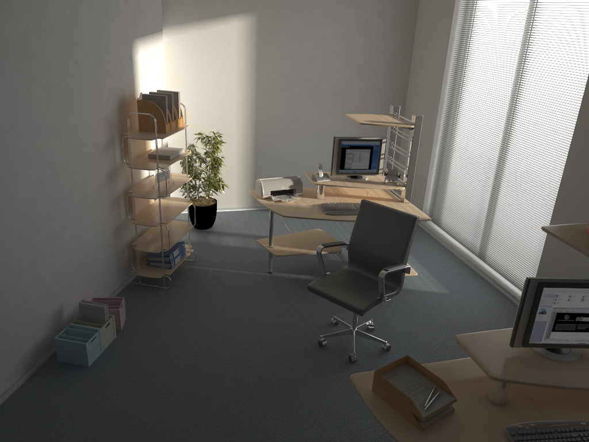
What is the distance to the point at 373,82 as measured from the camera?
20.7 ft

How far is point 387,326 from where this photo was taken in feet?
13.9

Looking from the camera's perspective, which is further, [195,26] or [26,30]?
[195,26]

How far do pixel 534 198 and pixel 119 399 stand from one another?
3.69 metres

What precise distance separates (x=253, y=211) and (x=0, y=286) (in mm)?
3623

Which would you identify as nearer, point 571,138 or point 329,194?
point 571,138

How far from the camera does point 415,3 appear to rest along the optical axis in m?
6.06

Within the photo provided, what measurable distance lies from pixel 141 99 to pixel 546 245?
3.60 m

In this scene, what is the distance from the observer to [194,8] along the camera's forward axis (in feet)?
18.0

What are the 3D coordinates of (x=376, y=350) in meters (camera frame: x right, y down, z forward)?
(0.63, 1.00, 3.92)

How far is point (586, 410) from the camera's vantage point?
2.37 m

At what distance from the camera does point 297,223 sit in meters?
6.17

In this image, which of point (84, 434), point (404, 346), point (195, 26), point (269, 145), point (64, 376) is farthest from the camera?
point (269, 145)

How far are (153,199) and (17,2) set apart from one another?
7.18ft

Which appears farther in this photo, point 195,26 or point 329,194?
point 195,26

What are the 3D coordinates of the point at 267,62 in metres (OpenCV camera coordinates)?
(-0.32, -1.83, 5.89)

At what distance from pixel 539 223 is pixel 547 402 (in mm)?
2366

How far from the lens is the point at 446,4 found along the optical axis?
217 inches

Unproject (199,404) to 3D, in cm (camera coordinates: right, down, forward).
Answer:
(-62, 118, 330)

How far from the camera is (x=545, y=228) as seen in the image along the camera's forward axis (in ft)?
8.05

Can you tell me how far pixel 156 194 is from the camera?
14.2ft

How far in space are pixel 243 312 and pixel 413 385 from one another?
86.3 inches

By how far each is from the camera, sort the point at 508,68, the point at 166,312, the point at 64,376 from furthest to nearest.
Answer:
the point at 508,68 > the point at 166,312 > the point at 64,376
